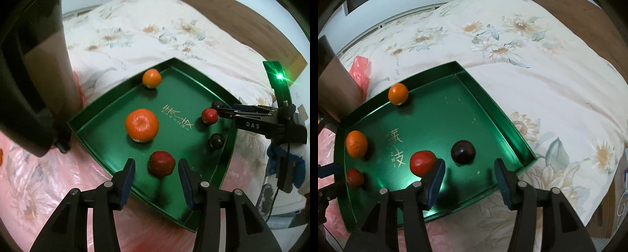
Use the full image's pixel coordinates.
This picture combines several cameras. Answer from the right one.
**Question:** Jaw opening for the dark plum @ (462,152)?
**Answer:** about 1.1 inches

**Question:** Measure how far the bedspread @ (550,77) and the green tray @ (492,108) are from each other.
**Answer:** about 7.4 inches

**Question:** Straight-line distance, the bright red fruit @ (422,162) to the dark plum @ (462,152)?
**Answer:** about 1.8 inches

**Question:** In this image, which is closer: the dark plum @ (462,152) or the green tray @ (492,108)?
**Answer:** the dark plum

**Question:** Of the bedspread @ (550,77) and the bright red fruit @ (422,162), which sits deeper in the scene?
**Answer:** the bedspread

